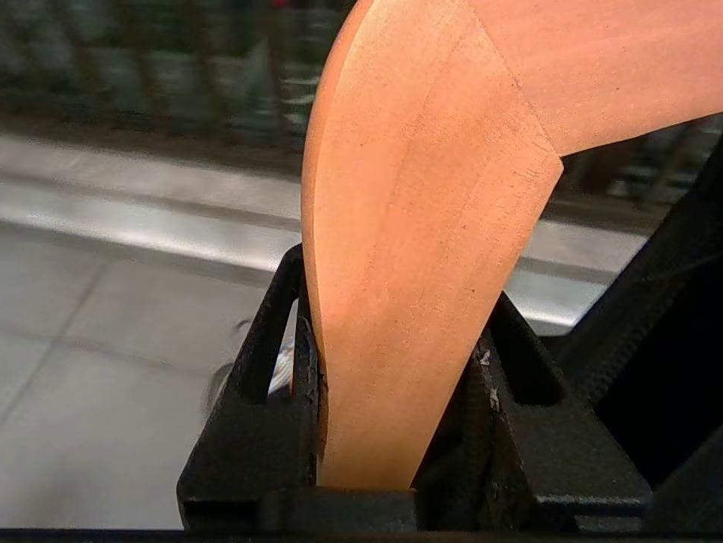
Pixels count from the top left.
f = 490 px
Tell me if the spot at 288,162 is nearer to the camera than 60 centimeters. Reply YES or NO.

NO

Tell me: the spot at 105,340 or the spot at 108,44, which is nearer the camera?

the spot at 108,44

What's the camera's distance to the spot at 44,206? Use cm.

approx. 111.1 centimeters

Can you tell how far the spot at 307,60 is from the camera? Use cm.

approx. 78.1 centimeters

